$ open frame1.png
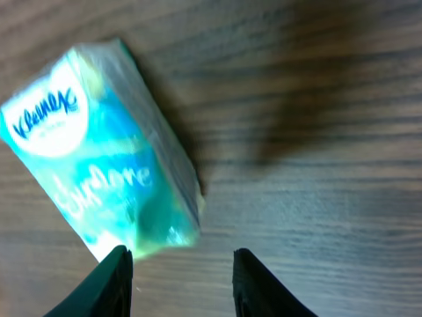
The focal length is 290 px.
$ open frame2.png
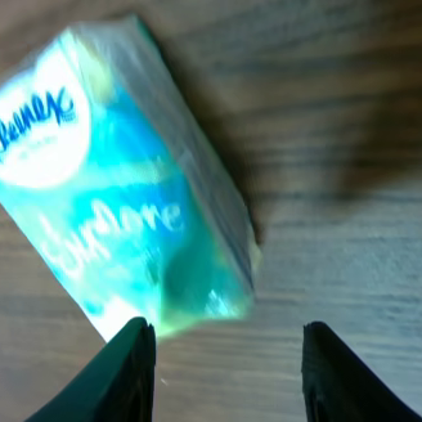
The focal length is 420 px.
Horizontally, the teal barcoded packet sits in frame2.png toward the left.
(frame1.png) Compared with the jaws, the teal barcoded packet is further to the left in the image.
